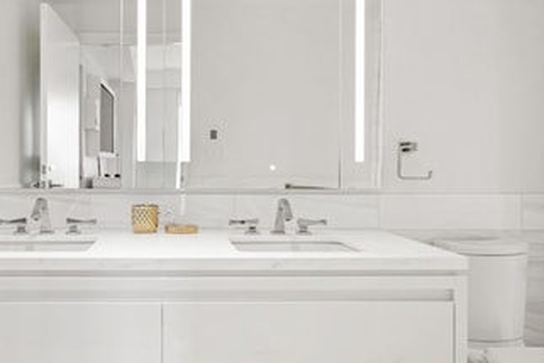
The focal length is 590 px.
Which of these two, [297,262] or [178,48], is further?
[178,48]

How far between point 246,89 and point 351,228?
712mm

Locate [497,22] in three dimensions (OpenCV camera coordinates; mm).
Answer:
(898, -648, 2560)

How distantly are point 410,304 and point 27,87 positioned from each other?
1596 mm

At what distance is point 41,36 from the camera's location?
2.21 m

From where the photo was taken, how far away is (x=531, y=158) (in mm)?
2605

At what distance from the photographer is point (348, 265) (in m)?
1.80

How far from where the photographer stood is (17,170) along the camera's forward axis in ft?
7.22

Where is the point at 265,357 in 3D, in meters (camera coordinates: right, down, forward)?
(-0.03, 0.51, 1.74)

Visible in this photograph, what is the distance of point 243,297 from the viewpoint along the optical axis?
1740 mm

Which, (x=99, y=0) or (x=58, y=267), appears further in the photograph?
(x=99, y=0)

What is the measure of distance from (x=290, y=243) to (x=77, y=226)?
2.72 ft

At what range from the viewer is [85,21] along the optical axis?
2234 mm

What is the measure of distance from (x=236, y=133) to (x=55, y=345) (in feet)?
3.59

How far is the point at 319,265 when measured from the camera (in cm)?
178

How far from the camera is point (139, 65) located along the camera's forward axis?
2.28 m

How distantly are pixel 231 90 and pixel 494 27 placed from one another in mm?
1105

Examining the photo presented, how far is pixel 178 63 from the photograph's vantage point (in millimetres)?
2304

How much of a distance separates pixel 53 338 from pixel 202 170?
3.06ft

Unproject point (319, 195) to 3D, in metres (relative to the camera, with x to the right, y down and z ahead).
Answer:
(0.18, 0.06, 2.45)

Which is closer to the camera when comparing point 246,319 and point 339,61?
point 246,319
